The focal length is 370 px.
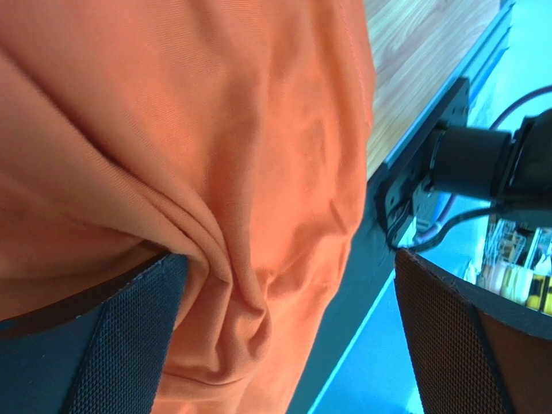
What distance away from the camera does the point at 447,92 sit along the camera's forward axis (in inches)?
14.37

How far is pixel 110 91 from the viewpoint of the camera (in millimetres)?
115

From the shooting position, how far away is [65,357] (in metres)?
0.073

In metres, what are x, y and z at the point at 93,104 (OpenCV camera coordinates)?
(-0.054, -0.030, 0.112)

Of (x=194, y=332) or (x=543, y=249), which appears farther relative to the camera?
(x=543, y=249)

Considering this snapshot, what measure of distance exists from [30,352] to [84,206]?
6.2 centimetres

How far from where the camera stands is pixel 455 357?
9.2cm

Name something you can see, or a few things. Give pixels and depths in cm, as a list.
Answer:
- orange t-shirt [176, 129]: 13.9 cm

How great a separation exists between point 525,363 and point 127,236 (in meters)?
0.118

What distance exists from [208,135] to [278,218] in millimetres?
60

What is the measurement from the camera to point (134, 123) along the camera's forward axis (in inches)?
4.84

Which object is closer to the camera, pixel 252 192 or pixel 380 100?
pixel 252 192

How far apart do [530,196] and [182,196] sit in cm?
25.8

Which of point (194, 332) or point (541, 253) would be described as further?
point (541, 253)

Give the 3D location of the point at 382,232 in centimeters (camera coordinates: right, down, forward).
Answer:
(9.1, 2.1, 31.6)

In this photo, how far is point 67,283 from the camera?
12.0 centimetres

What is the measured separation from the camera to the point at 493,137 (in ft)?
0.992

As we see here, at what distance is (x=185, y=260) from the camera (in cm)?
14.9
